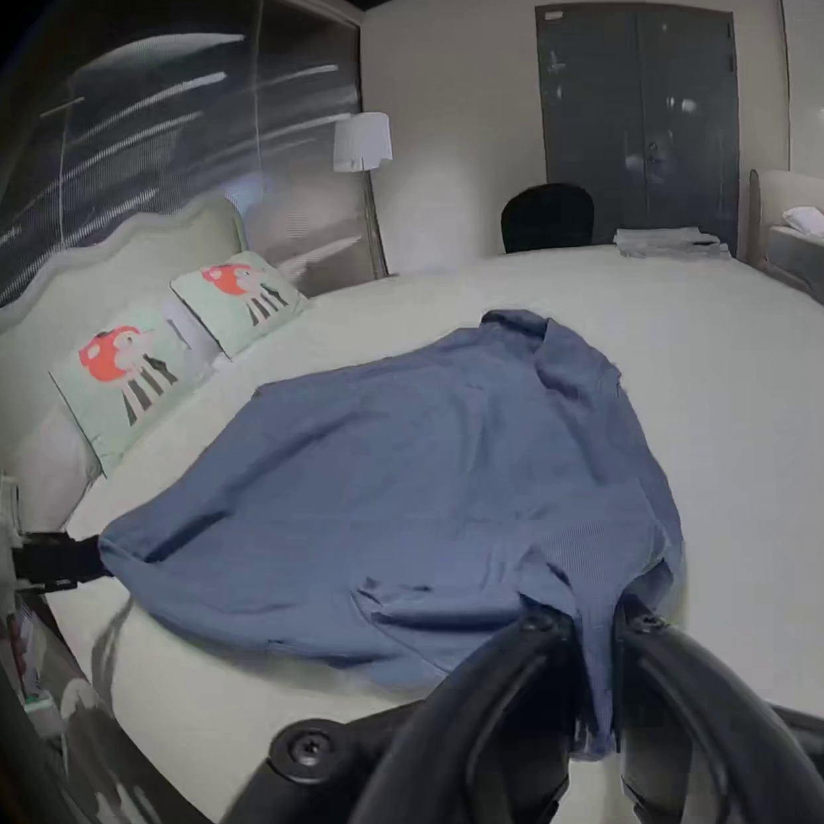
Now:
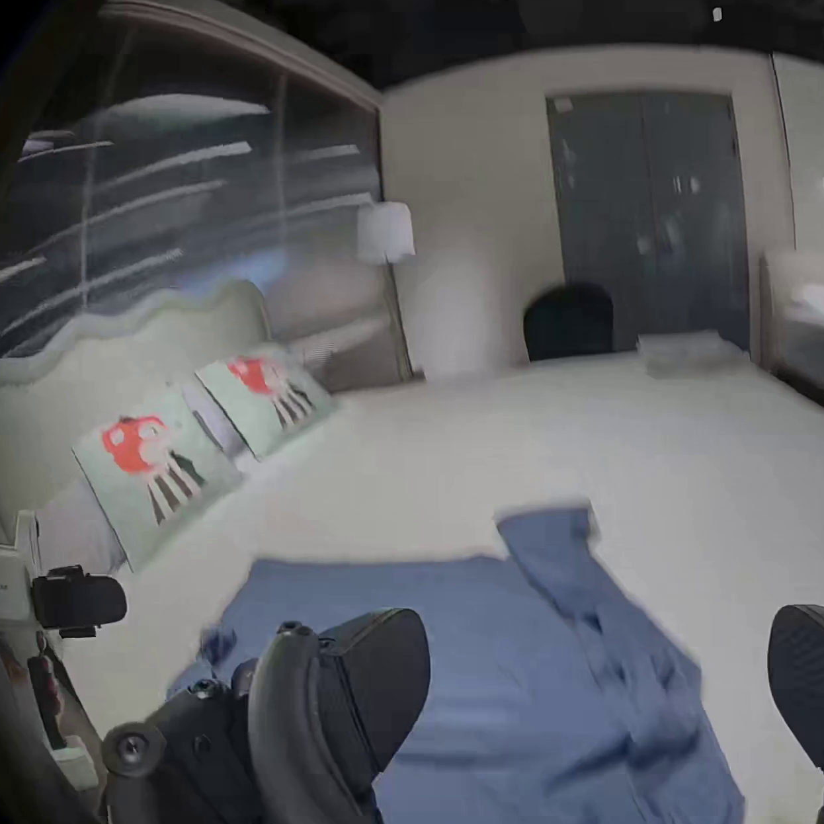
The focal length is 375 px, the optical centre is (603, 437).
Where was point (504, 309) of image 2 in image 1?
[483, 210]
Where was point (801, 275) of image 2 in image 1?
[793, 195]
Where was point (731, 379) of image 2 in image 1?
[711, 264]
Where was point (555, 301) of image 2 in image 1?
[534, 199]
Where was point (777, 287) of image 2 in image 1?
[767, 204]
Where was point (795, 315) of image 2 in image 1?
[784, 231]
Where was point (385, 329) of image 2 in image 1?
[362, 241]
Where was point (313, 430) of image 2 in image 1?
[284, 326]
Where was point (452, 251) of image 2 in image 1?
[432, 159]
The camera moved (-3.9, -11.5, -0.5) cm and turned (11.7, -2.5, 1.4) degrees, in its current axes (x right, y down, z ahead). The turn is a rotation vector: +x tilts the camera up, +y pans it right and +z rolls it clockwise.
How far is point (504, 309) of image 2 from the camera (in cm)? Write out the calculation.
In image 1: (483, 210)
Lens distortion: too large to triangulate
Depth ≈ 266.0 cm
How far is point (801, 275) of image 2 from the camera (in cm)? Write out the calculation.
In image 1: (793, 195)
Lens distortion: too large to triangulate
Depth ≈ 244.0 cm
